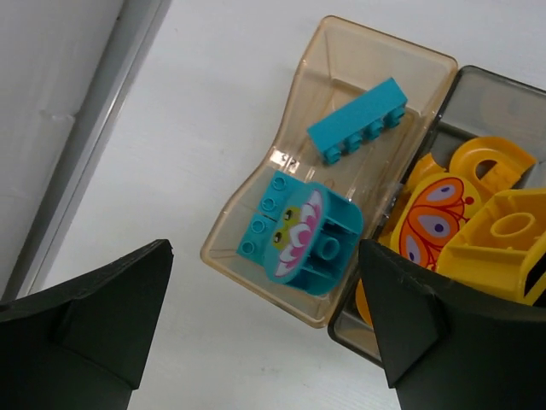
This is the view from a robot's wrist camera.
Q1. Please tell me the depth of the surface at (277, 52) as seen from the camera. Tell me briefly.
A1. 26.5 cm, roughly.

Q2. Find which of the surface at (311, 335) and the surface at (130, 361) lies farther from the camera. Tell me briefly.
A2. The surface at (311, 335), I'd say.

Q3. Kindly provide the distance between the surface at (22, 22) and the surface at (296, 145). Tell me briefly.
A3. That's roughly 25.6 cm.

